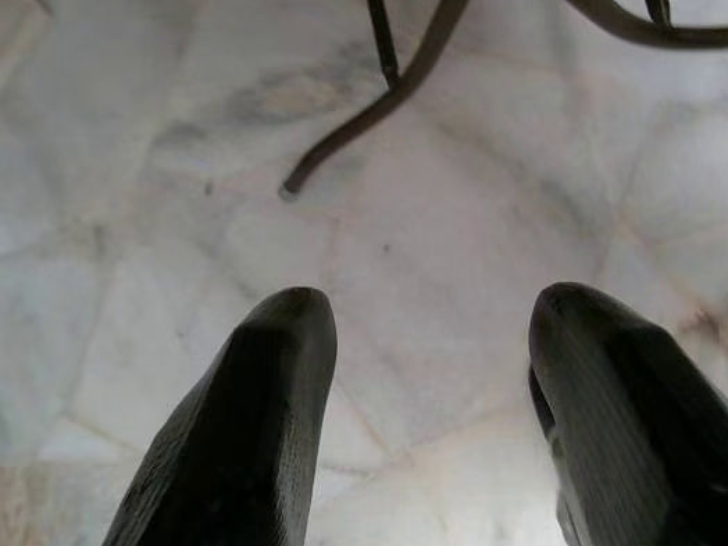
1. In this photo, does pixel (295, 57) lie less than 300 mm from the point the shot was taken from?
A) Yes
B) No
B
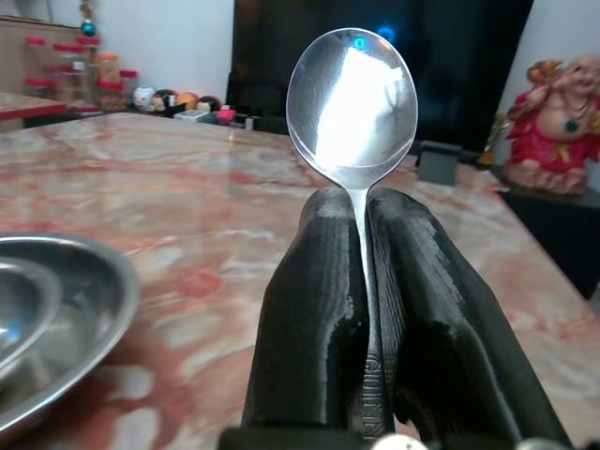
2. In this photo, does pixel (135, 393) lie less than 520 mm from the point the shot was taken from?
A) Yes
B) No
A
